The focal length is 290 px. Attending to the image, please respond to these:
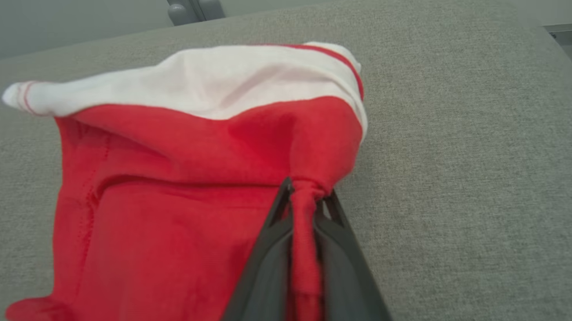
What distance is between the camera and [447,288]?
0.433 feet

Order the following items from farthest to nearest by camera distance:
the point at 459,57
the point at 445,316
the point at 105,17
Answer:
the point at 105,17 > the point at 459,57 > the point at 445,316

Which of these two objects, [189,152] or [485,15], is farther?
[485,15]

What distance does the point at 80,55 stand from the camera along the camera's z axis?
26.4 cm

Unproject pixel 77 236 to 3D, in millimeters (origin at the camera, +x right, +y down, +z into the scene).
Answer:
(-113, 42, 156)

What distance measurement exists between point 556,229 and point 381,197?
90 millimetres

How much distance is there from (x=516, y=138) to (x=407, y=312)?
121 mm

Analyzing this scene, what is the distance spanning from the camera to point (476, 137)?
0.165m

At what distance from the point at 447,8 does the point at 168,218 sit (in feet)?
0.847

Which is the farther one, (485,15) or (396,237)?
(485,15)

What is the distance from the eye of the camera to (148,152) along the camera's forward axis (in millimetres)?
155

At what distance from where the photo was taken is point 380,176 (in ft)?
0.525

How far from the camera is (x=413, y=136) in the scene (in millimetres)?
170

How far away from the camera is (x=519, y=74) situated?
0.184 meters

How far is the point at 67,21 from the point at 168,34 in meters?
0.454

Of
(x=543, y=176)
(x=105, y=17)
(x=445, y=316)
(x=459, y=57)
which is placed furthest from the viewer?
(x=105, y=17)

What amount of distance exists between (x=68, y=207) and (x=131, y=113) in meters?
0.067

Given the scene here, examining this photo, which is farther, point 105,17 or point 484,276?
point 105,17

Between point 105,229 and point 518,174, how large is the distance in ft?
0.737

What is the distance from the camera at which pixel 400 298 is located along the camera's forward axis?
13.3cm

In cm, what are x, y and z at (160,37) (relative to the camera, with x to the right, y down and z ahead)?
(-11.2, -11.1, 25.7)

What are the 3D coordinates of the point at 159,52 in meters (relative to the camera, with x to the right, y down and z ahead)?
(-0.108, -0.093, 0.245)

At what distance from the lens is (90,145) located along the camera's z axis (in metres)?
0.168
